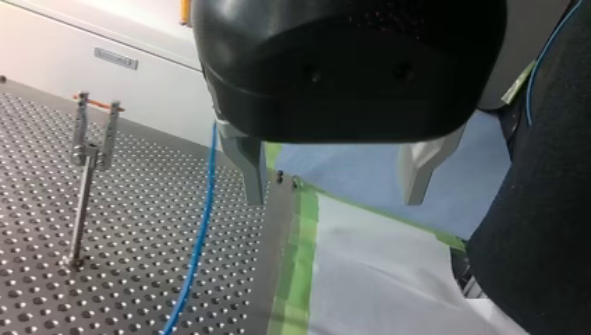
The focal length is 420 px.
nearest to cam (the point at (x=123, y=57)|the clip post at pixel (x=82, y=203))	The clip post at pixel (x=82, y=203)
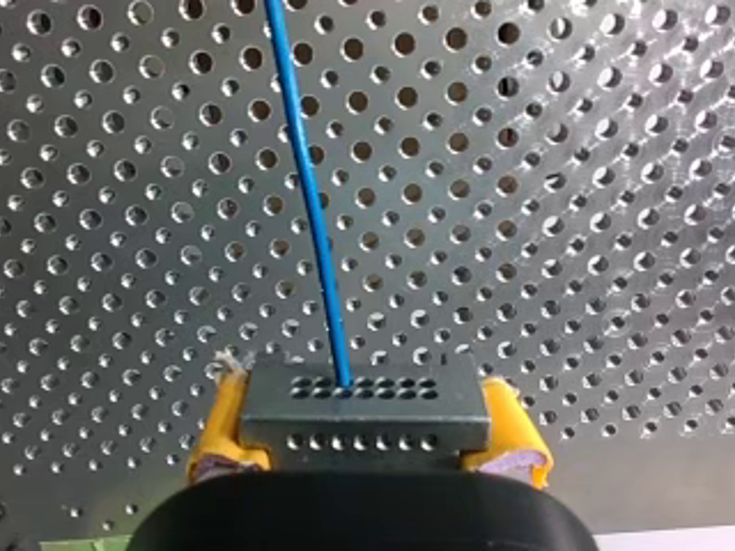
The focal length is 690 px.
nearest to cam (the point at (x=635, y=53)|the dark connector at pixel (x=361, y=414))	The dark connector at pixel (x=361, y=414)
